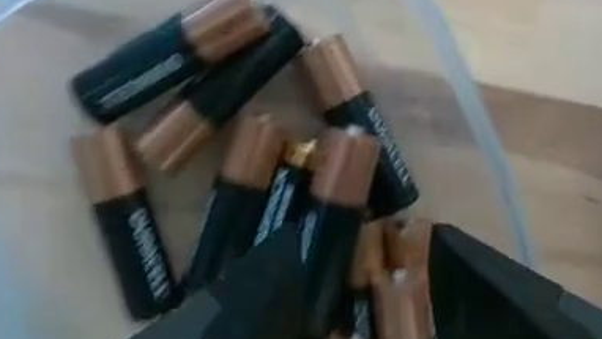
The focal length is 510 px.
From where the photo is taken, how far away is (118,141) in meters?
0.132

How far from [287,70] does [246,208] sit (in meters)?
0.040

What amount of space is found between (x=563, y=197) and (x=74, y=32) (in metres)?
0.149

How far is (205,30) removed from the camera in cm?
12.7

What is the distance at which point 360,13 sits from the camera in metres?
0.144

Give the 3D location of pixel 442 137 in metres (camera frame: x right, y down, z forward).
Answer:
(0.042, -0.009, 0.149)

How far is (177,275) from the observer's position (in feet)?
0.469

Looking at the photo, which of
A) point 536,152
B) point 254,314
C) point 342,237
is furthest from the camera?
point 536,152

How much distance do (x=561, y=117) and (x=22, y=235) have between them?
0.158 m

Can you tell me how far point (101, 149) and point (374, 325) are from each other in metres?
0.083

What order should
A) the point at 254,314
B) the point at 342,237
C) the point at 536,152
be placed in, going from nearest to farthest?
the point at 254,314 < the point at 342,237 < the point at 536,152

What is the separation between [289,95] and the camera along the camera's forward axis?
0.141 m

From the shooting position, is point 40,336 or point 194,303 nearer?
point 194,303

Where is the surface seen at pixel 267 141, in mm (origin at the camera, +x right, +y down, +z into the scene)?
(-8, -7, 130)

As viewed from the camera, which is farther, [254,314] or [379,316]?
[379,316]

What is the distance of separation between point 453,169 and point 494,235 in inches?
0.97

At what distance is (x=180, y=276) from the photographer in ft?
0.468

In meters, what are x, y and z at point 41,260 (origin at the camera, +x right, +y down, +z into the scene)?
(-0.069, 0.024, 0.141)

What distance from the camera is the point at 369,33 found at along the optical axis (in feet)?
0.475

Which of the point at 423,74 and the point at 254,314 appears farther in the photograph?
the point at 423,74

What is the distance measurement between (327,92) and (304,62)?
1.0 centimetres

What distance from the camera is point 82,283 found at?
143 mm

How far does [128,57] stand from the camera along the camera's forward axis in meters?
0.130
